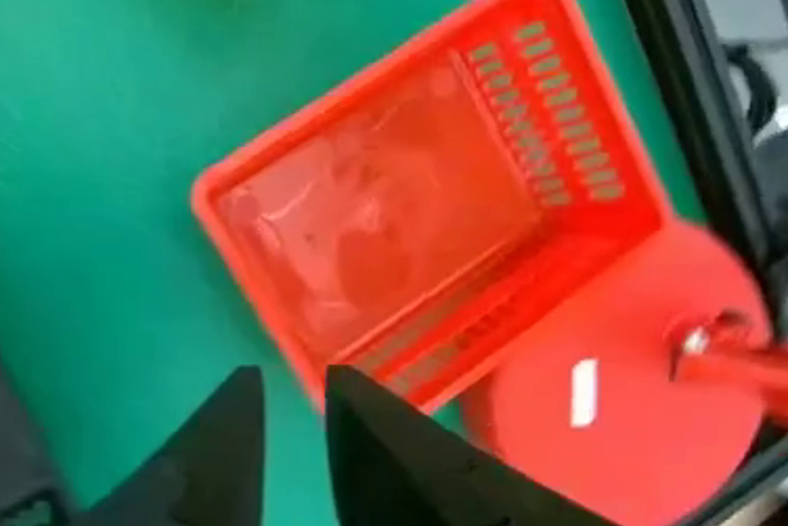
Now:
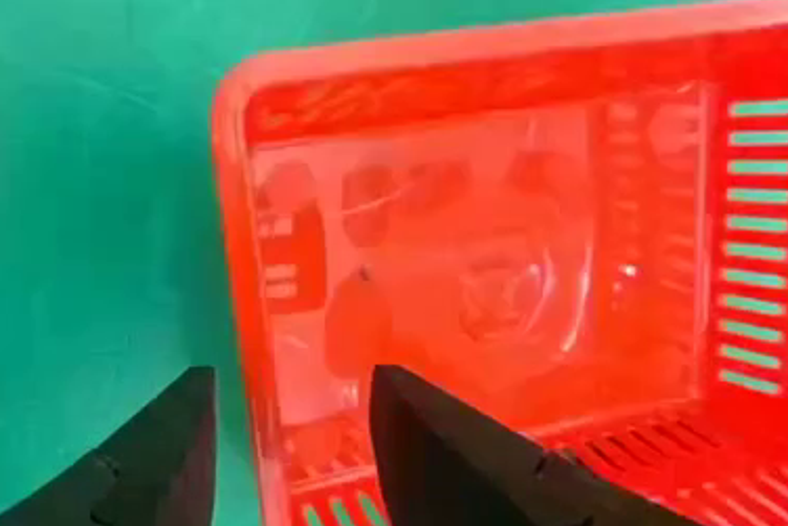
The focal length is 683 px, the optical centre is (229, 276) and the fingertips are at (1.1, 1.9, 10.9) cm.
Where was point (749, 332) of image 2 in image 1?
[540, 172]
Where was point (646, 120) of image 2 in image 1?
[428, 83]
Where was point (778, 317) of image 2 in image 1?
[547, 158]
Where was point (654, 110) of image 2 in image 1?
[429, 75]
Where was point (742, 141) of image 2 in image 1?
[483, 71]
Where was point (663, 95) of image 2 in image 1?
[430, 66]
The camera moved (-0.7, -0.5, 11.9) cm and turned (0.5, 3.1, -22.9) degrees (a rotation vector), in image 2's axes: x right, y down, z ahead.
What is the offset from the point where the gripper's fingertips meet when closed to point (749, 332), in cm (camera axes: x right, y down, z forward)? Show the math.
In image 1: (540, 172)
Lens distortion: small
Corrected for the turn = (540, 172) rotated by (-0.5, -3.1, 22.9) degrees = (511, 299)
Shift in x = 511 - 749 = -238 px
Pixels from centre = 511 - 229 = 282 px
Depth = (focal length × move right - pixels from centre × move ahead) / shift = (683 × (-0.7) - 282 × 11.9) / (-238) = (-478.1 - 3355.8) / (-238) = -3833.9 / (-238) = 16.1 cm
Right of the camera = (x - centre x) × depth / focal length = (749 - 229) × 16.1 / 683 = 12.3 cm
Down from the camera = (y - centre y) × depth / focal length = (332 - 276) × 16.1 / 683 = 1.3 cm
From the fingertips = (right, down, depth) - fingertips = (12.3, 1.3, 16.1) - (1.1, 1.9, 10.9) = (11.2, -0.6, 5.2) cm
Between the fingers? no
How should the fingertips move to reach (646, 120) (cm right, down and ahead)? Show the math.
In image 1: (428, 83)
Lens distortion: small
Corrected for the turn = (428, 83) rotated by (-0.5, -3.1, 22.9) degrees = (446, 176)
Shift in x = 446 - 646 = -200 px
Pixels from centre = 446 - 229 = 217 px
Depth = (focal length × move right - pixels from centre × move ahead) / shift = (683 × (-0.7) - 217 × 11.9) / (-200) = (-478.1 - 2582.3) / (-200) = -3060.4 / (-200) = 15.3 cm
Right of the camera ≈ 9.5 cm
Down from the camera ≈ -3.5 cm
From the fingertips = (right, down, depth) - fingertips = (9.5, -3.5, 15.3) - (1.1, 1.9, 10.9) = (8.4, -5.4, 4.4) cm
Between the fingers? no
